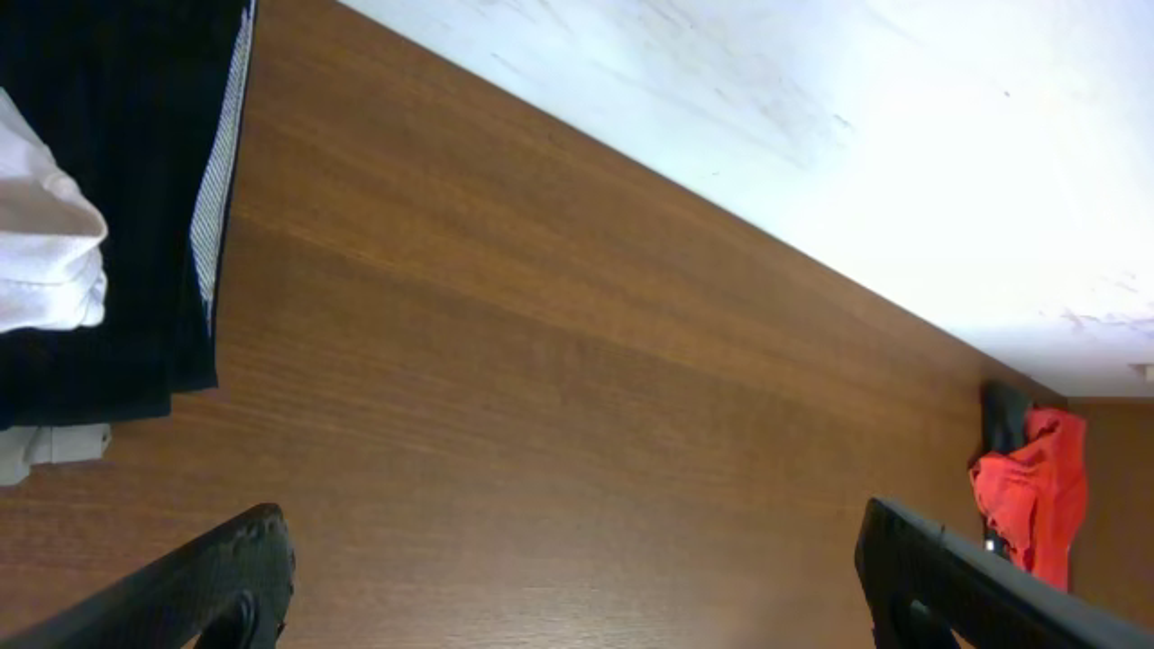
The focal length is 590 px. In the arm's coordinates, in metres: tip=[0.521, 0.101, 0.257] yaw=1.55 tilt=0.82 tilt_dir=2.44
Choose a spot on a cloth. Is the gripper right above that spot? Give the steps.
Cloth: pixel (54, 282)
Going straight down, the gripper lands at: (301, 445)
Error right in the image ≈ -0.099 m
Error up in the image ≈ 0.064 m
Image right, in the arm's axes = (cos(yaw), sin(yaw)) = (cos(1.55), sin(1.55)) = (0.021, 1.000)
Image up, in the arm's axes = (-sin(yaw), cos(yaw)) = (-1.000, 0.021)
Move = error right × image right + error up × image up = -0.099 × (0.021, 1.000) + 0.064 × (-1.000, 0.021) = (-0.066, -0.098) m
New position = tip + move = (0.521, 0.101) + (-0.066, -0.098) = (0.455, 0.003) m
Distance to move = √((-0.066)² + (-0.098)²) = 0.118 m
Lined up (within 0.02 m)? 0.118 ≥ 0.02, so no
